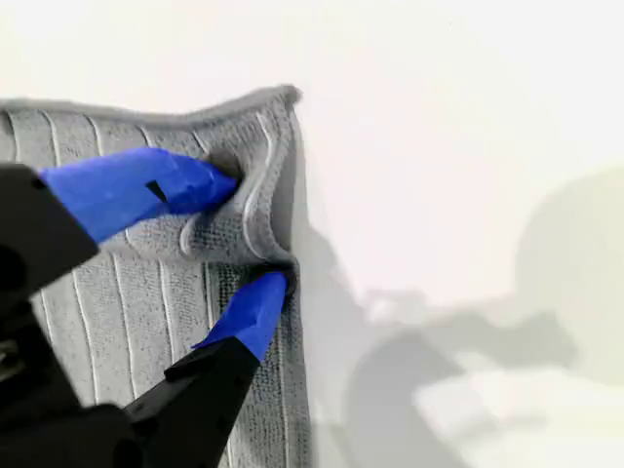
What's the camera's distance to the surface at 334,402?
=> Close to 15.7 cm.
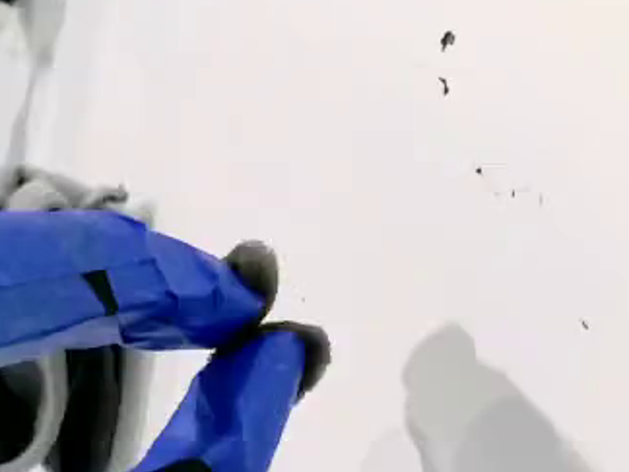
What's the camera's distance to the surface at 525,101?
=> Close to 14.7 cm.
